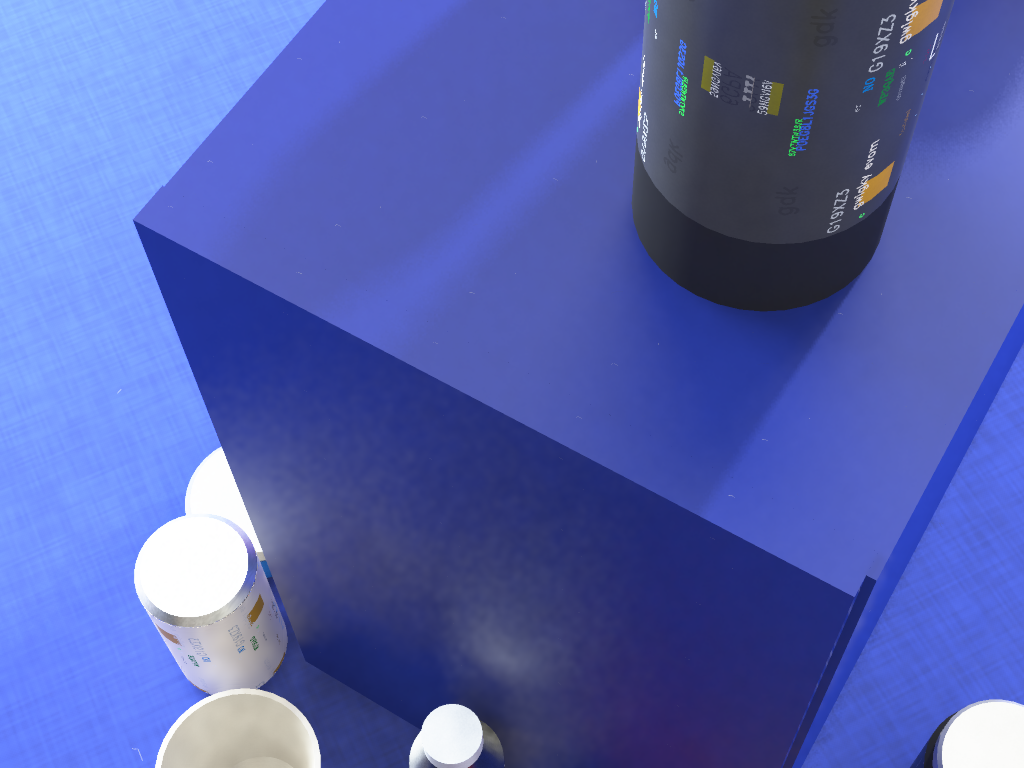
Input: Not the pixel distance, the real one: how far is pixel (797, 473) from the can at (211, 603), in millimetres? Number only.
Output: 428
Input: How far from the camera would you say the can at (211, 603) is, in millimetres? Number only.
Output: 847
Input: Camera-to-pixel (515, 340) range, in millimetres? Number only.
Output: 537
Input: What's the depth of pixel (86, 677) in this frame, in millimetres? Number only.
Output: 956
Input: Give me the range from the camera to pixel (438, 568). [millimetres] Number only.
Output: 685
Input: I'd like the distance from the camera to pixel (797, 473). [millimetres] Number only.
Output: 511
